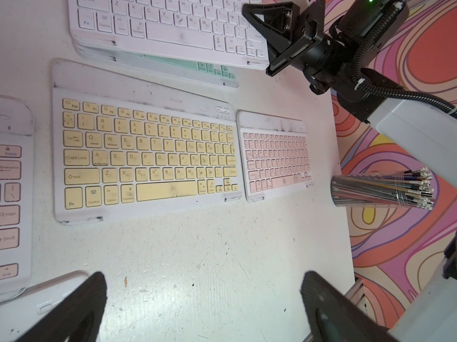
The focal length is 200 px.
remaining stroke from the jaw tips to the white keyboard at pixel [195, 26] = 24.5 centimetres
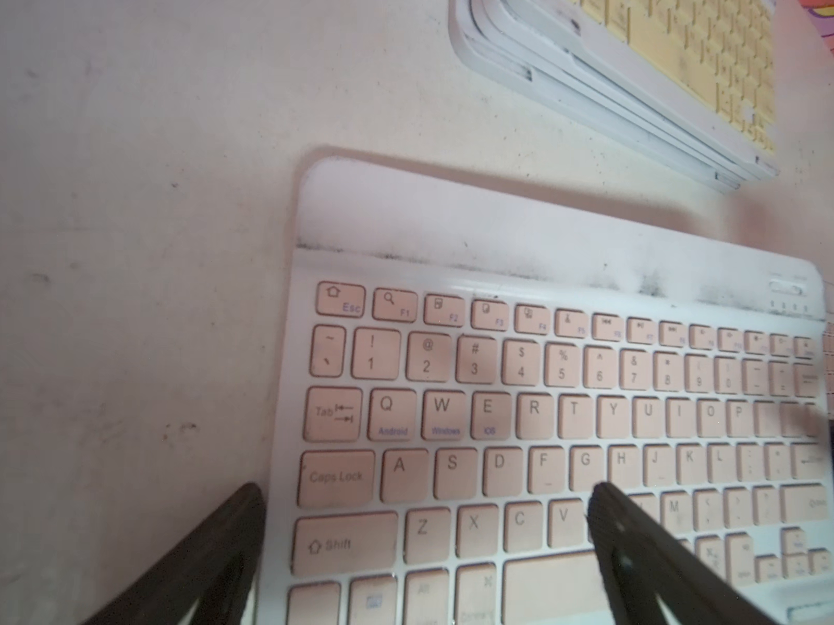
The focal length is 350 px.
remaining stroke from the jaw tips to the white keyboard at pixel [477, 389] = 2.6 centimetres
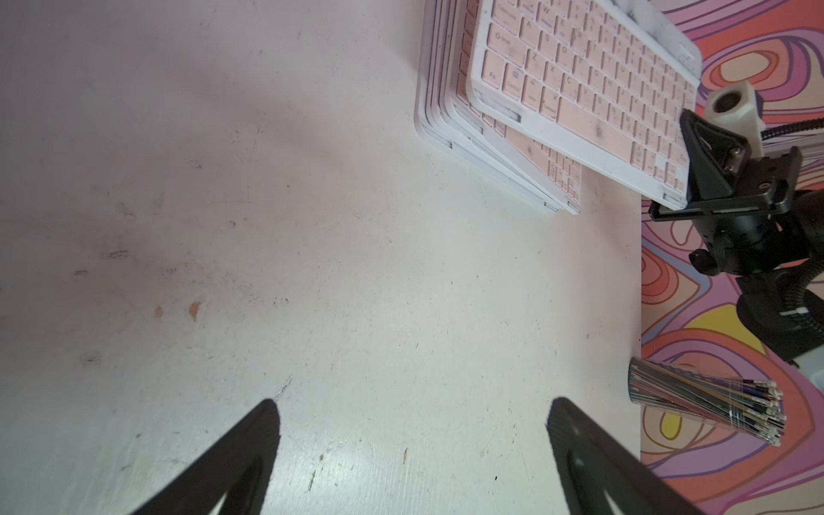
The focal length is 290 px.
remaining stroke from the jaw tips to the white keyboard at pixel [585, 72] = 19.1 centimetres
